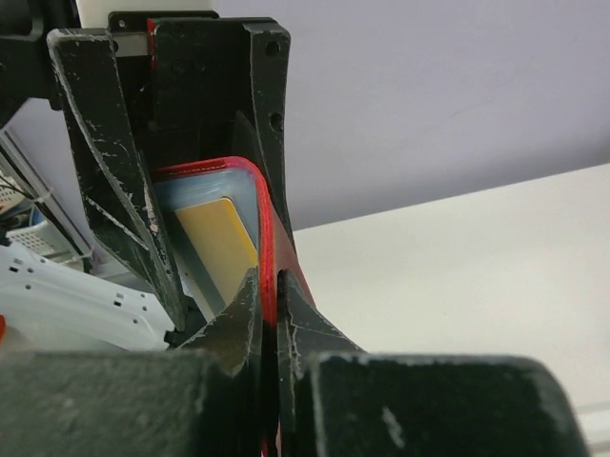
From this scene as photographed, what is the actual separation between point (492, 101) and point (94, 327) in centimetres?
65.9

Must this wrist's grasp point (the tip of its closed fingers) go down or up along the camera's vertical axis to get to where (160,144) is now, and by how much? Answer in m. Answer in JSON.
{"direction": "up", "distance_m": 0.058}

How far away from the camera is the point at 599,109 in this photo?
715 mm

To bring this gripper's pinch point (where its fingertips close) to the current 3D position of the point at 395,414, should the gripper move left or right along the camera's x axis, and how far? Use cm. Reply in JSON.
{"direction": "right", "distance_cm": 1.9}

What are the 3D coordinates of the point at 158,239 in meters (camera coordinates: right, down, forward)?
(-0.060, 0.005, 0.165)

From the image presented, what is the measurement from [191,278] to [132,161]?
0.058 m

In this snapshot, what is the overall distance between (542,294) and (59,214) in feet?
2.532

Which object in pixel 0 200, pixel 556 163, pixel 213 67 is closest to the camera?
pixel 213 67

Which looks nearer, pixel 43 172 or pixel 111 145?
pixel 111 145

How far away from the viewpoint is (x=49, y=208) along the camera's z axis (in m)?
0.678

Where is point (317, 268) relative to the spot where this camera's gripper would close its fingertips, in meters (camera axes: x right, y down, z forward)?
(0.032, 0.048, 0.535)

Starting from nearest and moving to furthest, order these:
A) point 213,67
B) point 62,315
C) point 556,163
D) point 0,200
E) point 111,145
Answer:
point 111,145, point 213,67, point 62,315, point 0,200, point 556,163

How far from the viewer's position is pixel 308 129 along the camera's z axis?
2.195 ft

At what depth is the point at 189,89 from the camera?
0.185 meters

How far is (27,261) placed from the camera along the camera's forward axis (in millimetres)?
396

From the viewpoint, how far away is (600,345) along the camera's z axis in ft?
1.707

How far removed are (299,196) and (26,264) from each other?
46.6 cm

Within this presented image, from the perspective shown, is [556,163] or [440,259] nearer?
[440,259]

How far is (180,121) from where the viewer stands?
192 millimetres

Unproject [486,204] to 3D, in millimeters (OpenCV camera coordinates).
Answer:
(308, -41, 724)

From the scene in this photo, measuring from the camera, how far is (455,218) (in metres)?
0.712

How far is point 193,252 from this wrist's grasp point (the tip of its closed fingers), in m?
0.047

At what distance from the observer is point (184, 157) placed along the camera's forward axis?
0.204 m

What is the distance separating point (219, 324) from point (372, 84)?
604 millimetres

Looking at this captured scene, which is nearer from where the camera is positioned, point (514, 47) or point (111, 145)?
point (111, 145)

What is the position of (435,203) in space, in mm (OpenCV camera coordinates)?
(229, -45, 748)

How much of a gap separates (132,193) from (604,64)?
763 millimetres
